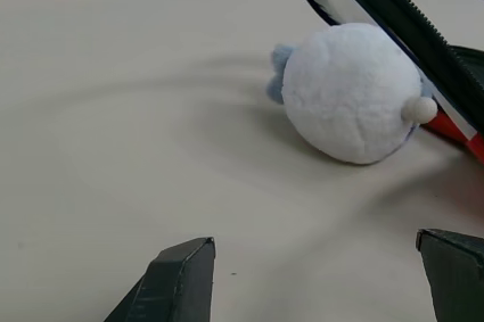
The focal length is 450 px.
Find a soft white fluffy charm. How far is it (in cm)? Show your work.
Position in the image: (347, 87)
Opposite edges: (309, 39), (397, 149)
Apparent size = √((397 - 309)² + (149 - 39)²) = 141 px
Physical size ≈ 6.6 cm
Distance = focal length · physical size / apparent size = 450 · 6.6 / 141 = 21.1 cm
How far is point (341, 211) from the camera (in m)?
0.199
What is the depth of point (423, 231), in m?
0.111
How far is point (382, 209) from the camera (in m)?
0.204
